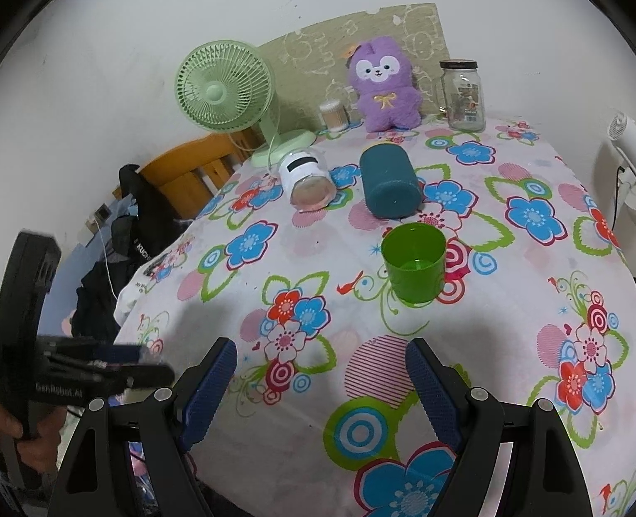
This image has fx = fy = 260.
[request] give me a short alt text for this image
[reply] A gripper's dark jaws reach over a floral-covered table holding cups, a jar, a fan and a plush toy.
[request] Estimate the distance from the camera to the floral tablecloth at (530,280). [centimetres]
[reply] 17 cm
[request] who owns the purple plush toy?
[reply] Can't tell from the photo.
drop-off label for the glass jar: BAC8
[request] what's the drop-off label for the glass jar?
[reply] The glass jar's drop-off label is BAC8.
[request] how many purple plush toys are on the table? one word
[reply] One
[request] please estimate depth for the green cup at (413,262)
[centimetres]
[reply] 22 cm
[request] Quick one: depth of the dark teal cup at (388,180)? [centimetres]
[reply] 25 cm
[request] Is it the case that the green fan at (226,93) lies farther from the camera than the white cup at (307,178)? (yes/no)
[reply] Yes
